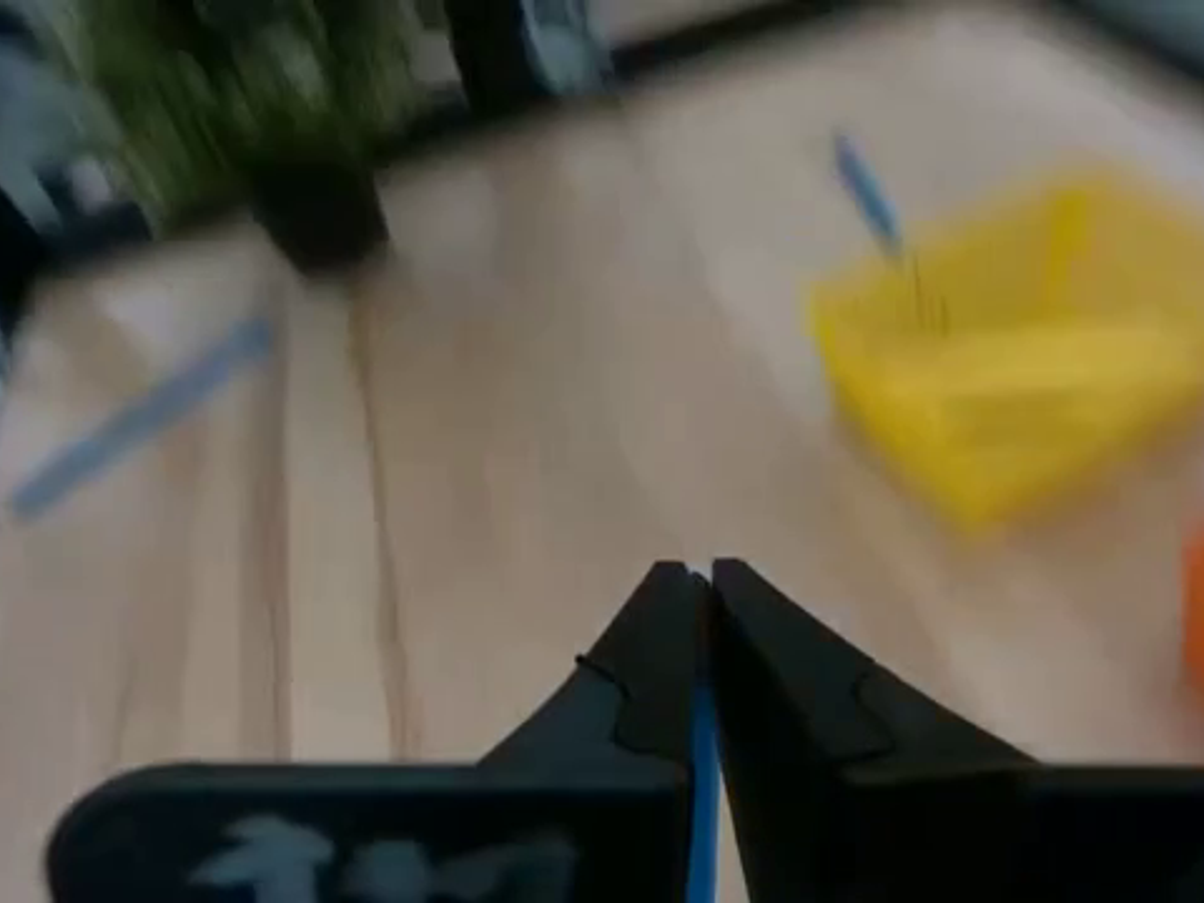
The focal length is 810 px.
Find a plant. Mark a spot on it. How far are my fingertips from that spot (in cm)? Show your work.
Where the fingertips would meet: at (697, 592), depth ≈ 10.9 cm
Plant: at (244, 86), depth ≈ 37.4 cm
Forward = object depth - fingertip depth = 37.4 - 10.9 = 26.5 cm
Right of the fingertips ≈ -18.6 cm
Down from the fingertips ≈ -19.1 cm
Distance = √(forward² + right² + down²) = √(26.5² + (-18.6)² + (-19.1)²) = 37.6 cm
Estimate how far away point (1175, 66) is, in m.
0.471
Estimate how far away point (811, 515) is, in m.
0.325
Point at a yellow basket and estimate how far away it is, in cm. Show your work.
Location: (1069, 380)
Edges: (1006, 204), (1122, 454)
Size in pixels = √((1122 - 1006)² + (454 - 204)²) = 276 px
Physical size ≈ 11.7 cm
Distance = focal length × physical size / size in pixels = 810 × 11.7 / 276 = 34.3 cm
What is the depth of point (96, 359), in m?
0.494
